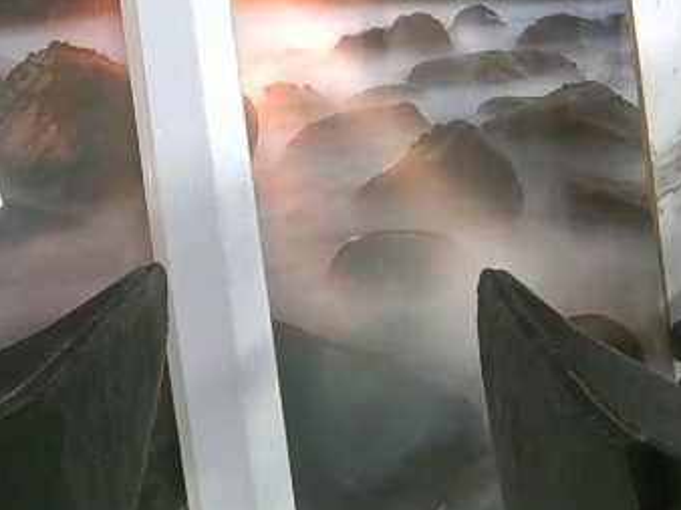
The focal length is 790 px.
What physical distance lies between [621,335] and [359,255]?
103mm

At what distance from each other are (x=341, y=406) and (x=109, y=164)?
10.1 cm

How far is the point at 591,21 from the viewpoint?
27.1cm

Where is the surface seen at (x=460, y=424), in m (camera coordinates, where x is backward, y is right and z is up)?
(-0.263, 0.039, -0.055)

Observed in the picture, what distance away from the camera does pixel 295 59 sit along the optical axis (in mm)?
240

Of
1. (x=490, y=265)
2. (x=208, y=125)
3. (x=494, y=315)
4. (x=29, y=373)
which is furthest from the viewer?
(x=490, y=265)

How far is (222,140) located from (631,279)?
0.522ft

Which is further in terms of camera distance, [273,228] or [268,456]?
[273,228]

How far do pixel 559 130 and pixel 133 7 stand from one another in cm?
14.6

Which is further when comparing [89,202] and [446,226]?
[446,226]

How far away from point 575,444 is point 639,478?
1.8 cm

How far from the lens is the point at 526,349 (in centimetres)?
10.6

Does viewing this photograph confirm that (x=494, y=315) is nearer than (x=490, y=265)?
Yes

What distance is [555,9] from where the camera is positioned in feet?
0.875

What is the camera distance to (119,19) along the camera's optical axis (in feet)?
0.735

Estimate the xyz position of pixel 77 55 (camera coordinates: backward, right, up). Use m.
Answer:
(-0.221, -0.075, 0.057)

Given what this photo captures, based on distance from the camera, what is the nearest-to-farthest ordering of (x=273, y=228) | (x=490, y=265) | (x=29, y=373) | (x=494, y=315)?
1. (x=29, y=373)
2. (x=494, y=315)
3. (x=273, y=228)
4. (x=490, y=265)

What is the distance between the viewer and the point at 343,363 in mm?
250

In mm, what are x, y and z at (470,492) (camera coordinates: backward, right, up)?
(-266, 43, -78)

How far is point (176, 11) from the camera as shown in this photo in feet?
0.674

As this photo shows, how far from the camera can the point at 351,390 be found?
25.1cm

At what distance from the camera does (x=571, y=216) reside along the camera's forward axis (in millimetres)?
272

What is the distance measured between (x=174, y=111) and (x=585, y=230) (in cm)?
14.8
